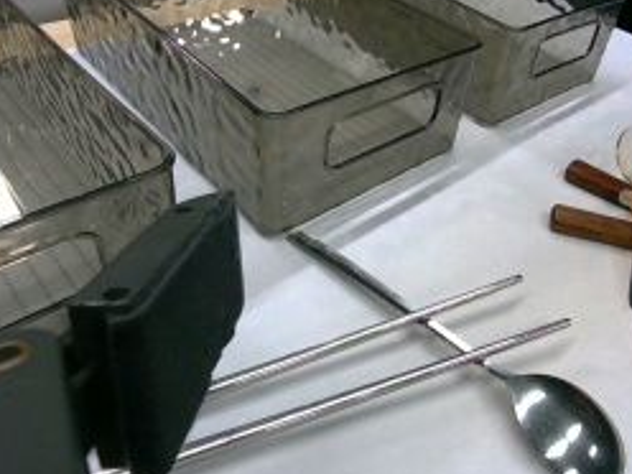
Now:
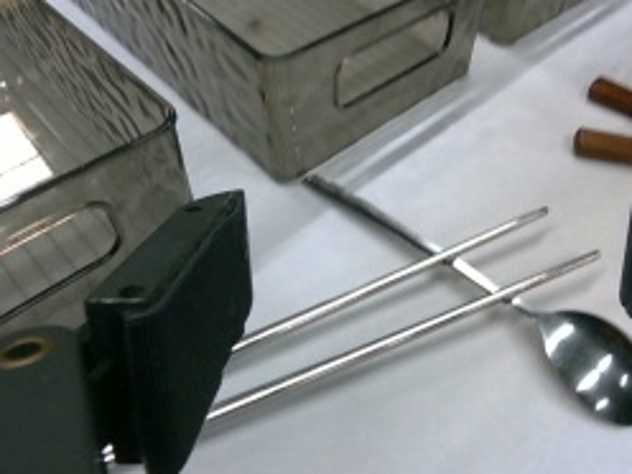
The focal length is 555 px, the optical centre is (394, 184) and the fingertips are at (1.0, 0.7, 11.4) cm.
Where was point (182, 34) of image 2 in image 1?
[186, 90]
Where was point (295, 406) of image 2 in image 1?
[261, 455]
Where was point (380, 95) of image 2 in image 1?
[368, 161]
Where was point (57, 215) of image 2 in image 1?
[45, 242]
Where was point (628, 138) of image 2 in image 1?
[601, 216]
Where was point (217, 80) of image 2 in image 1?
[215, 135]
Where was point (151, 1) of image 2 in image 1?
[161, 59]
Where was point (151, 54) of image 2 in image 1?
[154, 109]
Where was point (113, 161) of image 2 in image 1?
[107, 195]
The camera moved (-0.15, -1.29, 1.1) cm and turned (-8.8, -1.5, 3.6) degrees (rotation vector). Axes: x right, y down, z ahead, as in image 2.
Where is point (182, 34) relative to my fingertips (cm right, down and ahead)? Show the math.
In image 1: (186, 90)
Lens distortion: small
With the camera's turn undone = (186, 90) rotated by (8.8, 1.5, -3.6) degrees = (187, 14)
Disparity in y = 14 − 34 = -20 px
Pixels from centre = 14 − 184 = -170 px
Depth = (focal length × move down − pixels from centre × move ahead) / disparity = (555 × (-1.29) − (-170) × 1.1) / (-20) = (-715.95 − (-187)) / (-20) = -528.95 / (-20) = 26.4 cm
Right of the camera = (x − centre x) × depth / focal length = (182 − 394) × 26.4 / 555 = -10.1 cm
Down from the camera = (y − centre y) × depth / focal length = (34 − 184) × 26.4 / 555 = -7.1 cm
From the fingertips = (right, down, depth) − fingertips = (-10.1, -7.1, 26.4) − (1.0, 0.7, 11.4) = (-11.1, -7.8, 15.0) cm
Between the fingers? no
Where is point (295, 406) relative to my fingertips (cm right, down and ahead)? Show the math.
In image 1: (261, 455)
Lens distortion: small
With the camera's turn undone = (261, 455) rotated by (8.8, 1.5, -3.6) degrees = (297, 362)
Disparity in y = 362 − 406 = -44 px
Pixels from centre = 362 − 184 = 178 px
Depth = (focal length × move down − pixels from centre × move ahead) / disparity = (555 × (-1.29) − 178 × 1.1) / (-44) = (-715.95 − 195.8) / (-44) = -911.75 / (-44) = 20.7 cm
Right of the camera = (x − centre x) × depth / focal length = (295 − 394) × 20.7 / 555 = -3.7 cm
Down from the camera = (y − centre y) × depth / focal length = (406 − 184) × 20.7 / 555 = 8.3 cm
From the fingertips = (right, down, depth) − fingertips = (-3.7, 8.3, 20.7) − (1.0, 0.7, 11.4) = (-4.7, 7.6, 9.3) cm
Between the fingers? no
